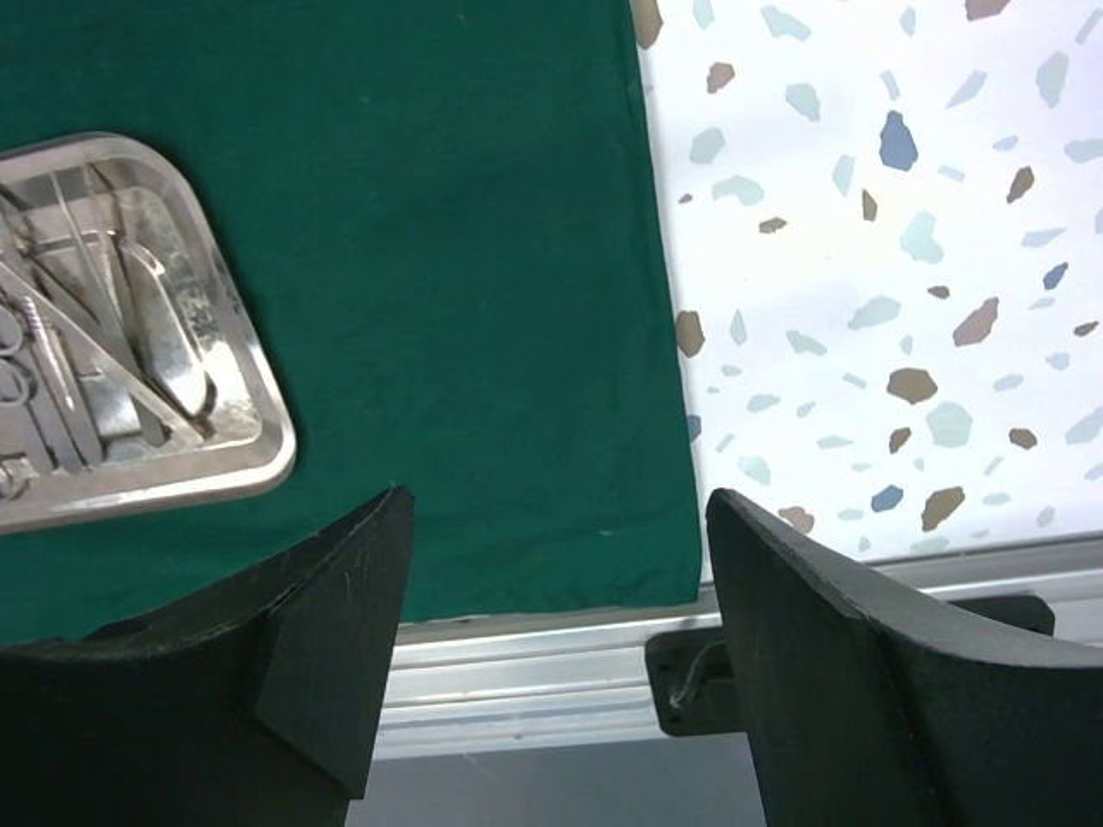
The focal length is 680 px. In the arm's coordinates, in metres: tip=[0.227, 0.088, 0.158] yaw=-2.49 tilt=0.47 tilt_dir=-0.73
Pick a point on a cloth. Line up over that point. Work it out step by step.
Cloth: pixel (431, 259)
Going straight down, the gripper lands at: (597, 324)
Error right in the image ≈ -0.068 m
Error up in the image ≈ 0.027 m
Image right, in the arm's axes = (cos(yaw), sin(yaw)) = (cos(-2.49), sin(-2.49)) = (-0.795, -0.606)
Image up, in the arm's axes = (-sin(yaw), cos(yaw)) = (0.606, -0.795)
Move = error right × image right + error up × image up = -0.068 × (-0.795, -0.606) + 0.027 × (0.606, -0.795) = (0.070, 0.020) m
New position = tip + move = (0.227, 0.088) + (0.070, 0.020) = (0.297, 0.108) m
Length of the move = √(0.070² + 0.020²) = 0.073 m
Lined up to begin with (within 0.02 m)? 0.073 ≥ 0.02, so no
